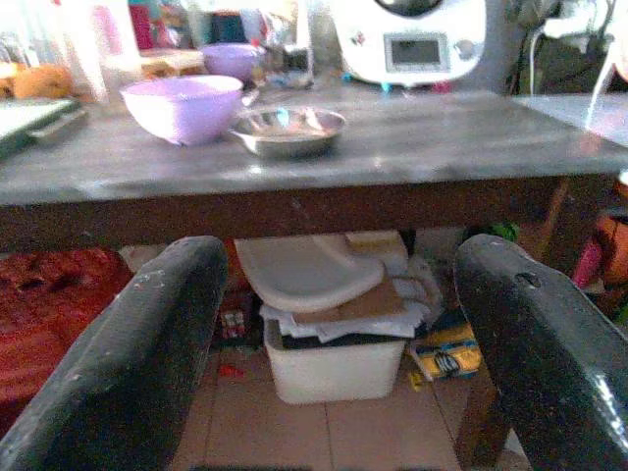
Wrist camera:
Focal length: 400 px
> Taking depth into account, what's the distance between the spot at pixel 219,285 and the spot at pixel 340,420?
94.5 centimetres
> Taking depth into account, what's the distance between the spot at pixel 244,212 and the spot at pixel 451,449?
74.9 centimetres
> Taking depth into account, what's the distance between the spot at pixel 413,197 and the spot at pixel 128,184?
30.9 centimetres
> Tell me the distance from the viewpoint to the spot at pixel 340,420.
93.4 centimetres
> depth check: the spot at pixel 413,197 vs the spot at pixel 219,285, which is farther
The spot at pixel 413,197
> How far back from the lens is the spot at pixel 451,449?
86.8 centimetres
